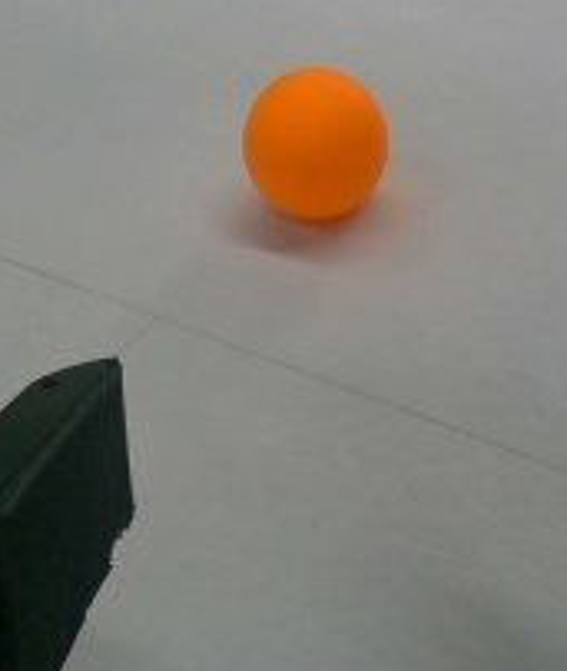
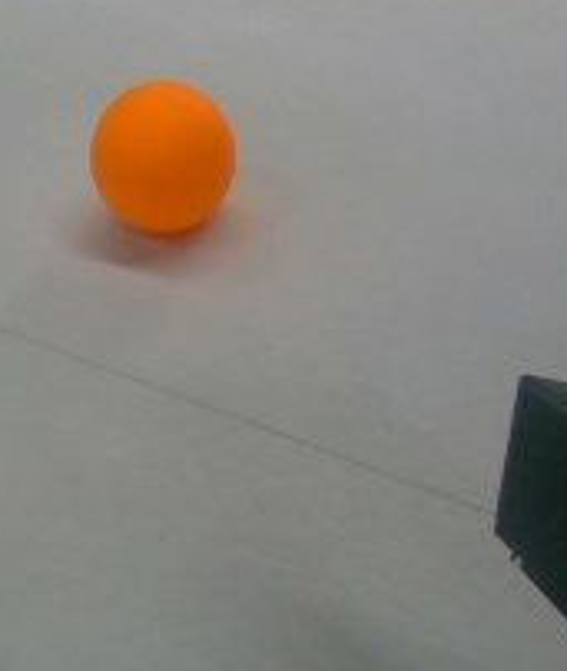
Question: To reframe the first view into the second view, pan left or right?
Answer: right

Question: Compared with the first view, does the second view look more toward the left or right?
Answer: right

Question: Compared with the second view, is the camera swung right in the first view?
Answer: no

